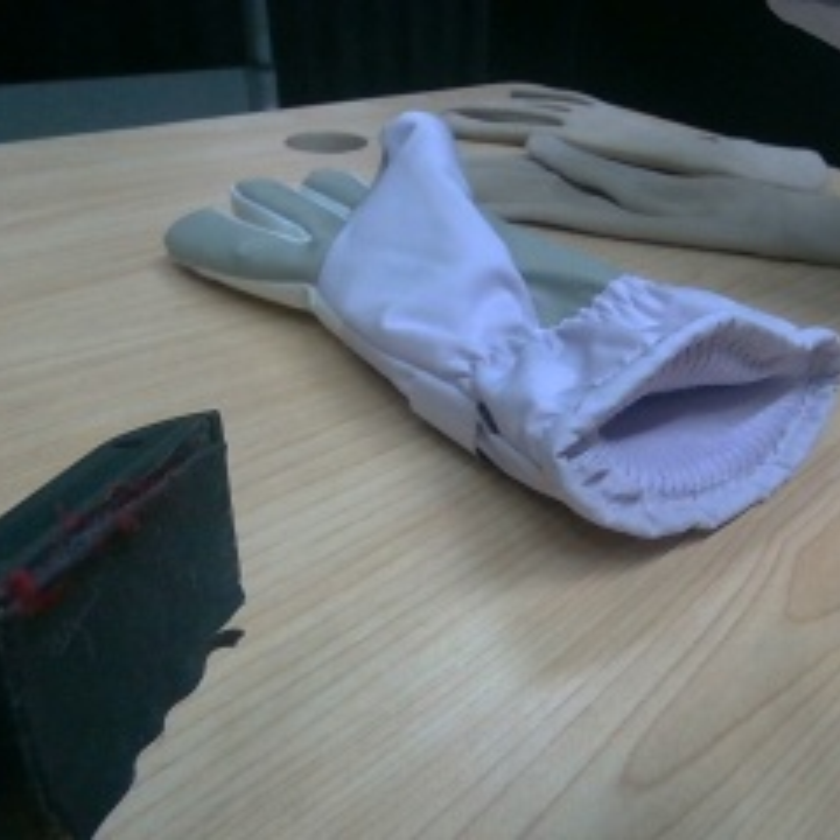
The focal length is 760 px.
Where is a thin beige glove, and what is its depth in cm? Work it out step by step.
Location: (656, 145)
Edges: (468, 107), (824, 165)
Apparent span = sqrt((824 - 468)^2 + (165 - 107)^2) = 361 px
True span: about 22.7 cm
Distance = focal length * true span / apparent span = 760 * 22.7 / 361 = 47.8 cm
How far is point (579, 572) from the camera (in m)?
0.180
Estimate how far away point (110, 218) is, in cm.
34.2
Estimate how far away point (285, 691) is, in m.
0.148
